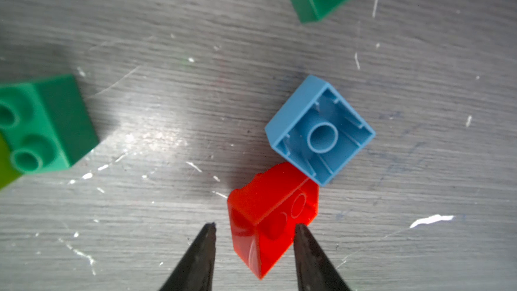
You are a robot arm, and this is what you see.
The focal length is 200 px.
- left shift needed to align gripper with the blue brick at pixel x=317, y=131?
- nope
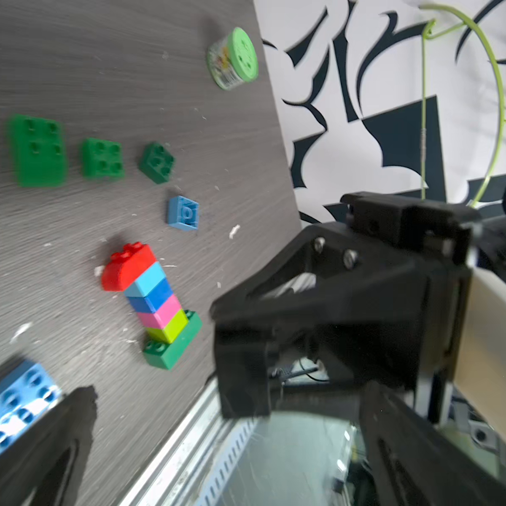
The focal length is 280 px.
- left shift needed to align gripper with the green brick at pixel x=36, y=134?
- yep
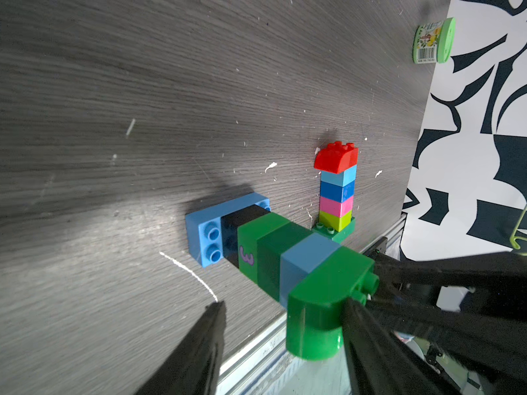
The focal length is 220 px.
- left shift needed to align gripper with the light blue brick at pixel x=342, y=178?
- nope
